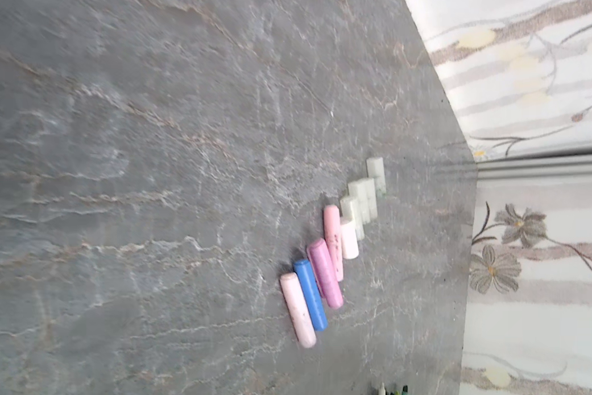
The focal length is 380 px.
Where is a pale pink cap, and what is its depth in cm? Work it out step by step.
Position in the image: (289, 281)
Edges: (286, 273), (310, 347)
Span in pixels = √((310 - 286)² + (347 - 273)²) = 78 px
Real span ≈ 5.7 cm
Distance from the camera = focal length × real span / span in pixels = 380 × 5.7 / 78 = 27.8 cm
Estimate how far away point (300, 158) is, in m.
0.28
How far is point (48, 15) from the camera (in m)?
0.14
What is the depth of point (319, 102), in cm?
30.0
